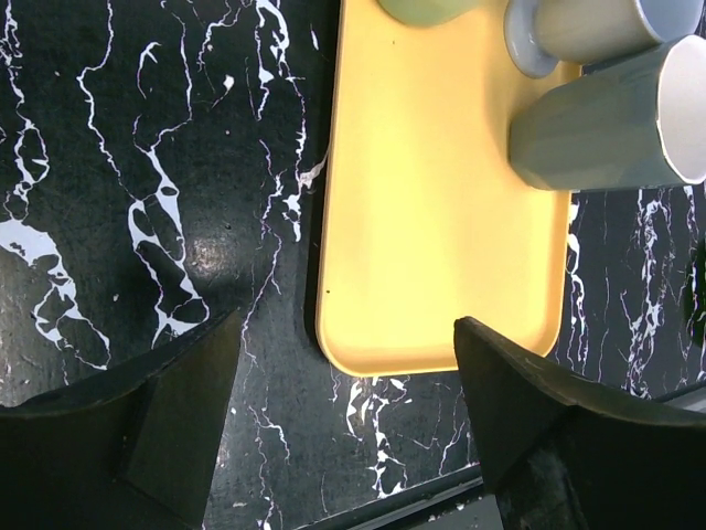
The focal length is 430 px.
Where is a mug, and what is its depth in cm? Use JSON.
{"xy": [623, 126], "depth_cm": 24.0}
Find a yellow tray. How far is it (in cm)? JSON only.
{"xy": [437, 236], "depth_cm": 29.8}
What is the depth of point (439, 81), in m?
0.29
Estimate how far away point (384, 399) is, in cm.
28.5
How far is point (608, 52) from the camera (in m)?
0.27
